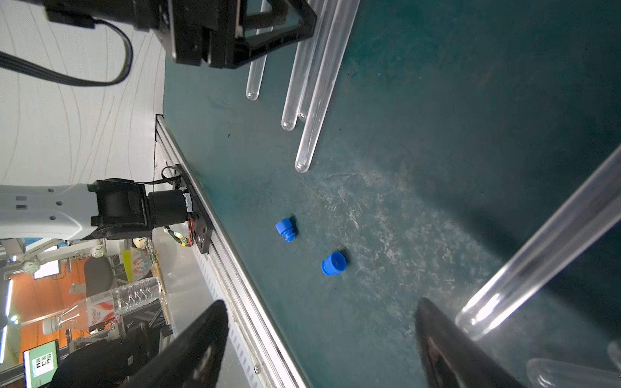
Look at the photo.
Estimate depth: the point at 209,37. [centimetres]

It's roughly 12.7cm from the lens.

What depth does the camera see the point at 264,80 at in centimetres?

I'd say 24.7cm.

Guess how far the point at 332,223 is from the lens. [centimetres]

I'd say 19.3cm.

